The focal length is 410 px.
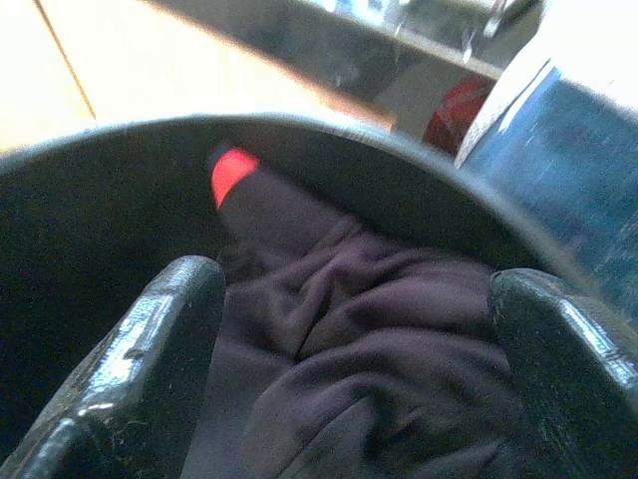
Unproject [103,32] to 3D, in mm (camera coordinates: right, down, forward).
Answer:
(-453, -432, 827)

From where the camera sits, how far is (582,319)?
7.1 cm

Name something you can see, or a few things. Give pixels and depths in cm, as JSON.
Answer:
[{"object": "red tag", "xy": [232, 172], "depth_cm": 22.0}]

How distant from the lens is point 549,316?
78 mm

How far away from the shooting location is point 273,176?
0.22 metres

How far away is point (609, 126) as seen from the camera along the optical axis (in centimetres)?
25.3

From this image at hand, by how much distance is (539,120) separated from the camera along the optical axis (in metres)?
0.31

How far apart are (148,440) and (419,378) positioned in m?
0.09

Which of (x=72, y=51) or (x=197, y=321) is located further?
(x=72, y=51)

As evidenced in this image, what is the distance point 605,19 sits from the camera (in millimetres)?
228

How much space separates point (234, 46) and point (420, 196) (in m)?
0.52

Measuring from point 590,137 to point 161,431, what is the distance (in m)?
0.31

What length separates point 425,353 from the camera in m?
0.13

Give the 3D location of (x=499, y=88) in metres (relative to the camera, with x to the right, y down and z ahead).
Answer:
(0.156, -0.134, 0.351)

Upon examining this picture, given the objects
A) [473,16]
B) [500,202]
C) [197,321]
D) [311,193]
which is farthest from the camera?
[473,16]

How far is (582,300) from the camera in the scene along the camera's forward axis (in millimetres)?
75

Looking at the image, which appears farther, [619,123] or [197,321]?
[619,123]

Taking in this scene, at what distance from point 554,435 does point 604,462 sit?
12 millimetres
